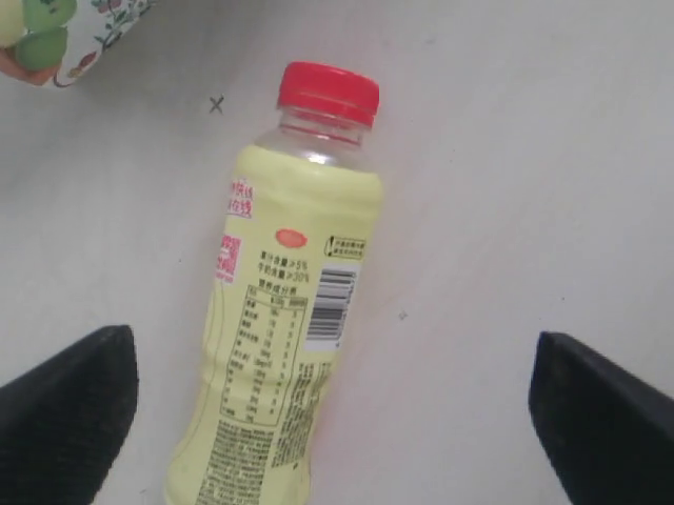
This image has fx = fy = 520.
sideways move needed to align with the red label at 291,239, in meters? 0.018 m left
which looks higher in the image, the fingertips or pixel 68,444 The fingertips
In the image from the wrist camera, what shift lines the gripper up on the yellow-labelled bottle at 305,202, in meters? 0.012 m left and 0.015 m up
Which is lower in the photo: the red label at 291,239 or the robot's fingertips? The robot's fingertips
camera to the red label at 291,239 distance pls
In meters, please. Approx. 0.189 m
